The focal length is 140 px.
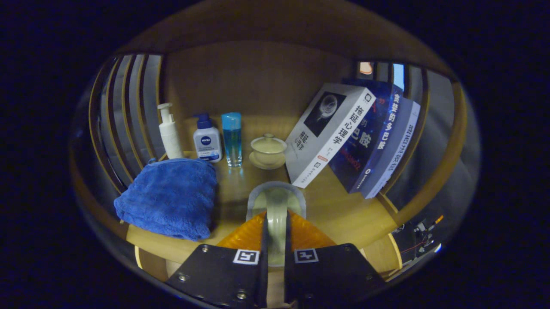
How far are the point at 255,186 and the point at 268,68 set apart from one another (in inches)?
12.37

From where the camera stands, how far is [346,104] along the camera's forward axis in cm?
21.0

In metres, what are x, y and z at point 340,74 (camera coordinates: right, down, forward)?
(0.181, -0.280, 0.301)

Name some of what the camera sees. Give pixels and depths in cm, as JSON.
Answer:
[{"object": "wooden countertop", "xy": [339, 210], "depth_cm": 23.1}]

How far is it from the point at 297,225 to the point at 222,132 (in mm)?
313

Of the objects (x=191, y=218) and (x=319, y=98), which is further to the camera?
(x=319, y=98)

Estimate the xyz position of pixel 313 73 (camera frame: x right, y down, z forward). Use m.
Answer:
(0.095, -0.261, 0.292)

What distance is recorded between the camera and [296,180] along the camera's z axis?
0.27m

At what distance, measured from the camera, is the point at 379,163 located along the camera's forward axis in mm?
220

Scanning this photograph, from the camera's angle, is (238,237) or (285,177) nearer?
(238,237)

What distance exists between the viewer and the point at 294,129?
372 mm

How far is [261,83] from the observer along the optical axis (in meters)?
0.29

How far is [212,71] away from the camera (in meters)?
0.24

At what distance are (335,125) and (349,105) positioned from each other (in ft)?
0.16

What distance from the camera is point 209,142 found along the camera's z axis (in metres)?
0.29

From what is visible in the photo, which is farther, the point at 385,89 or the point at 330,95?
the point at 330,95

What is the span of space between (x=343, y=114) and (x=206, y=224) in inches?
11.13

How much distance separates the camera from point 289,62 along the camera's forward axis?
0.27m
